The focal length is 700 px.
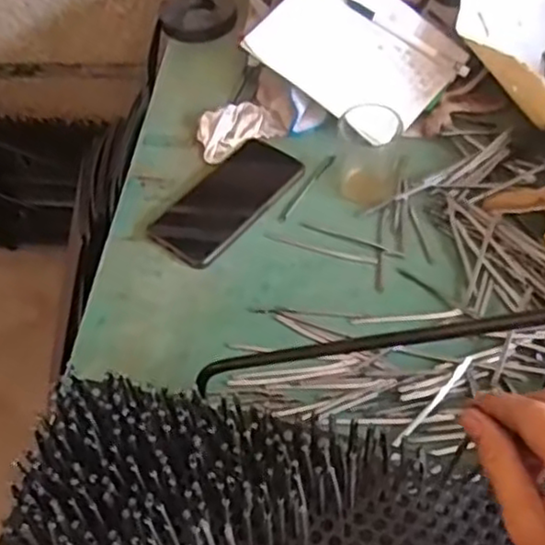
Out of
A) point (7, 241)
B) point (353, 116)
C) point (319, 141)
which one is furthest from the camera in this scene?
point (7, 241)

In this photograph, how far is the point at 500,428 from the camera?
0.341 metres

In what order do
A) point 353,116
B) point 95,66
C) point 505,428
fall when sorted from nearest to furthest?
1. point 505,428
2. point 353,116
3. point 95,66

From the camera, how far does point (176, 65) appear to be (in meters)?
0.836

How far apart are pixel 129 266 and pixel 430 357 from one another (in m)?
0.284

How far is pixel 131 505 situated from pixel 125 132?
466 millimetres

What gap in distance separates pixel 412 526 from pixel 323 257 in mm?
288

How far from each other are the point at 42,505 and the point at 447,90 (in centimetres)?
59.6

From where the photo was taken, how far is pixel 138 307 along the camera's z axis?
625 millimetres

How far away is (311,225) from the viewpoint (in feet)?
2.223

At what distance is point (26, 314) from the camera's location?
1378mm

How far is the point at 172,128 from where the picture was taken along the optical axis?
2.546 feet

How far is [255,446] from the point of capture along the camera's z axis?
1.345ft

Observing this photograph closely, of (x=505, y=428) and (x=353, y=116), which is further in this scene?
(x=353, y=116)

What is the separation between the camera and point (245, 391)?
56.6cm

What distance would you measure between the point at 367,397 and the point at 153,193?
12.09 inches

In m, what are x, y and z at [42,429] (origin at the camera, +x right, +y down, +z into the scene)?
(-0.143, 0.097, 0.427)

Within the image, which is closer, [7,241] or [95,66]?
[95,66]

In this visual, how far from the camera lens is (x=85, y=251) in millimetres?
692

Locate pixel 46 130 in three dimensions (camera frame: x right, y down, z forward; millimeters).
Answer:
(-408, -255, 1243)

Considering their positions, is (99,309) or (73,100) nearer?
(99,309)

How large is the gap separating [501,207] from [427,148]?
0.106m

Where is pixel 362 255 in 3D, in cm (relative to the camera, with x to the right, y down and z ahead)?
(8.4, -1.5, 65.1)
